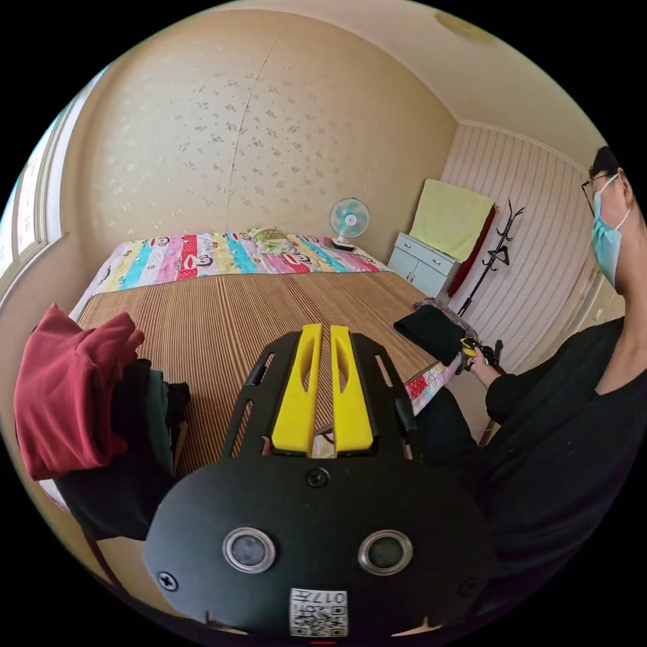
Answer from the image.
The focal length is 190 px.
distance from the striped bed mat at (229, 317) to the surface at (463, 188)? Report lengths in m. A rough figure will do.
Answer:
The striped bed mat at (229, 317) and the surface at (463, 188) are 3.6 m apart.
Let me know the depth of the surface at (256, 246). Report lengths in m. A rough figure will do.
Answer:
The distance from the camera to the surface at (256, 246) is 1.6 m.
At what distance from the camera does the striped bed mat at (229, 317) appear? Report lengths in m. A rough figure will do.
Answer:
Measured from the camera, the striped bed mat at (229, 317) is 0.8 m away.
